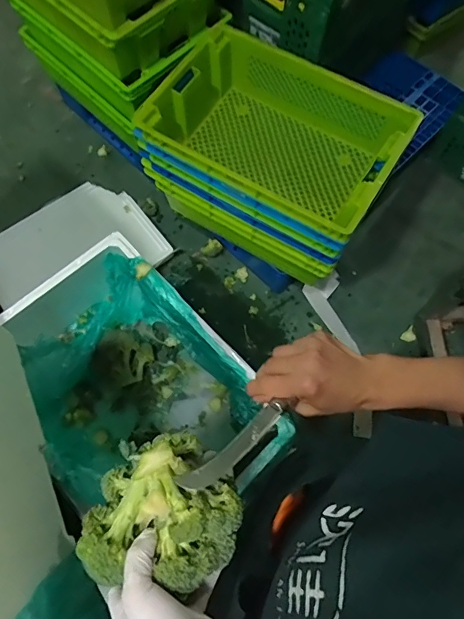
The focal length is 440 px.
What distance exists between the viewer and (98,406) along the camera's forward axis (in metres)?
1.020

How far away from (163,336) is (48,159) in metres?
0.893

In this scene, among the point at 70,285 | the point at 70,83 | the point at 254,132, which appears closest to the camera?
the point at 70,285

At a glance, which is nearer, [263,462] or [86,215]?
[263,462]

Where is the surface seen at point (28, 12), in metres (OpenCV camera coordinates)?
(-0.570, -0.830, 1.225)

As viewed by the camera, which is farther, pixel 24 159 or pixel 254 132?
pixel 24 159

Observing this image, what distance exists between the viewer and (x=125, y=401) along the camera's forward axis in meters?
1.025

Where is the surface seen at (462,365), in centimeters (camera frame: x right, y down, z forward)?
(20.6, 5.1, 39.9)

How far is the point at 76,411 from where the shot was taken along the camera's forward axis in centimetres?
99.4

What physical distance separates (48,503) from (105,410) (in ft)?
1.920

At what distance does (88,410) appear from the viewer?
100.3 centimetres

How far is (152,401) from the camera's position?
3.362 ft

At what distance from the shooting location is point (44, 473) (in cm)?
46.3

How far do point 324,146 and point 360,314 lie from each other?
0.516 metres

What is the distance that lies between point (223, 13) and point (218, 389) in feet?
3.260

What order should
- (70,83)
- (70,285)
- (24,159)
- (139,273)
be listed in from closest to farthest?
(139,273) < (70,285) < (70,83) < (24,159)

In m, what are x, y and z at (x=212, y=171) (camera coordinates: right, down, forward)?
(-0.045, -0.318, 1.018)

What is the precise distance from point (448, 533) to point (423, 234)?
130.5cm

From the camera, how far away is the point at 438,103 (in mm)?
1408

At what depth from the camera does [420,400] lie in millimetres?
402

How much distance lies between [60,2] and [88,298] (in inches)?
27.82

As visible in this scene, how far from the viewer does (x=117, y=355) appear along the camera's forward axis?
0.993 meters

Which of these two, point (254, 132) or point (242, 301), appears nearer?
point (254, 132)
